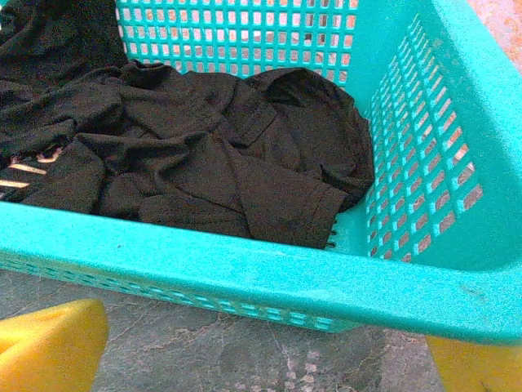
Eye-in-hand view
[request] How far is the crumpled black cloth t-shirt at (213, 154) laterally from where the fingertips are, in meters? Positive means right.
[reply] -0.033
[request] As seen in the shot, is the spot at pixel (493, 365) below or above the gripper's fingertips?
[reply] below
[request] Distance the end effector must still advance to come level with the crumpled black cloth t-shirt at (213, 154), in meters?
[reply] 0.125
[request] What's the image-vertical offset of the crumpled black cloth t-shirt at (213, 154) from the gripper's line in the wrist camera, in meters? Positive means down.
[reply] -0.006
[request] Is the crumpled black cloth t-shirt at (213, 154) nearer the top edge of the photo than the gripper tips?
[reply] yes
